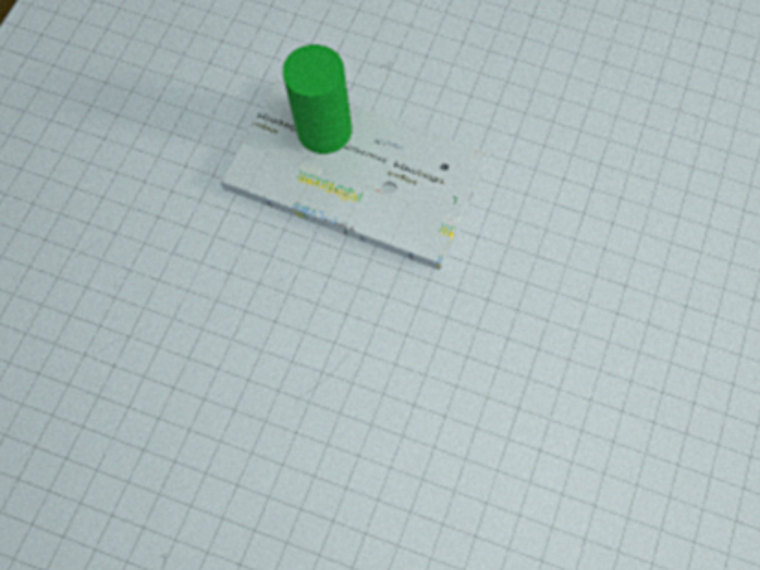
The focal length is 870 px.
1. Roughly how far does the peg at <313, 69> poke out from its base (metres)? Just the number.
0.05
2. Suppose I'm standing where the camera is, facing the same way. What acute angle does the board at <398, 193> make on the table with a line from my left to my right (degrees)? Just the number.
23
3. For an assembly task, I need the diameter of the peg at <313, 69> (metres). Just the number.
0.03
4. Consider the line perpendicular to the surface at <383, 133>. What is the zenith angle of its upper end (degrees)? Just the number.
0
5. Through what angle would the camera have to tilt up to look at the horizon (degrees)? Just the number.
68
